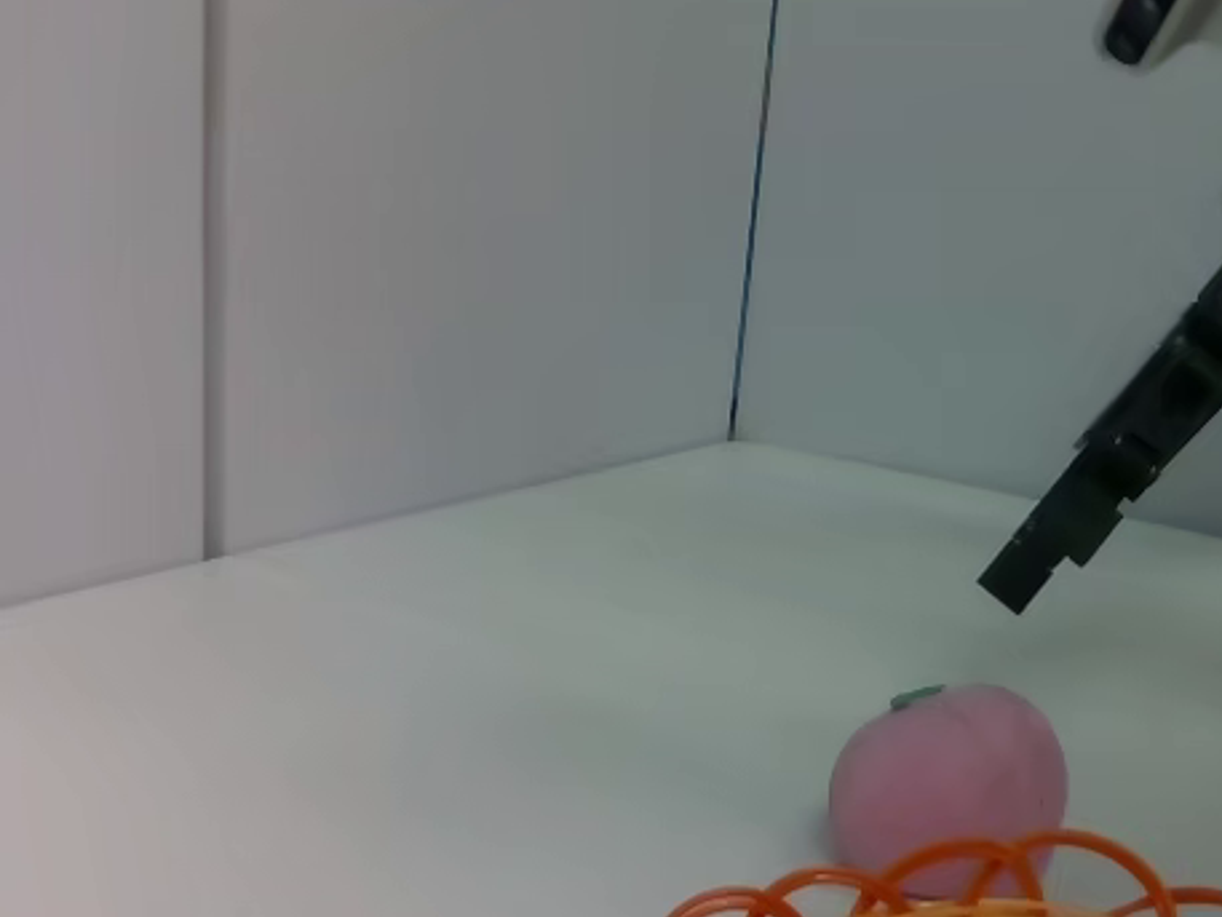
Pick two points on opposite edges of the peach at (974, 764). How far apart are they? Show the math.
Real span ≈ 6.0 cm
Edges: (829, 799), (1060, 744)
Span in the image = √((1060 - 829)² + (799 - 744)²) = 237 px
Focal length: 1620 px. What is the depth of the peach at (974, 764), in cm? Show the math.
Distance = focal length · real span / span in the image = 1620 · 6.0 / 237 = 41.0 cm
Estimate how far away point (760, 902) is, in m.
0.31
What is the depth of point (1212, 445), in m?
0.81
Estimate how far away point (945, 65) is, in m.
0.81
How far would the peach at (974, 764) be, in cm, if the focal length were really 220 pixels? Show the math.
Distance = focal length · real span / span in the image = 220 · 6.0 / 237 = 5.6 cm
